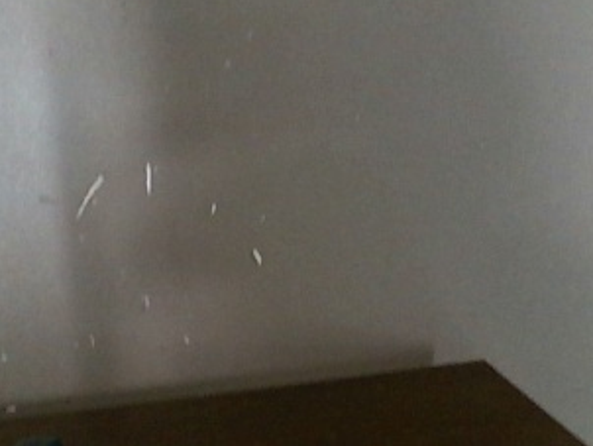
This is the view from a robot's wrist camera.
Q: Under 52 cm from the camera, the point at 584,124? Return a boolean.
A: True
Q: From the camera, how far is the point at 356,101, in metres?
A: 0.287 m.
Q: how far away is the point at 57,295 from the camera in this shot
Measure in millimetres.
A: 273 mm.
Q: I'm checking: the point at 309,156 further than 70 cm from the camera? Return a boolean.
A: False
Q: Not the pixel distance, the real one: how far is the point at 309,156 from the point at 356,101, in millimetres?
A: 27 mm.
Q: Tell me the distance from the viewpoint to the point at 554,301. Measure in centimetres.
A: 33.0 cm.
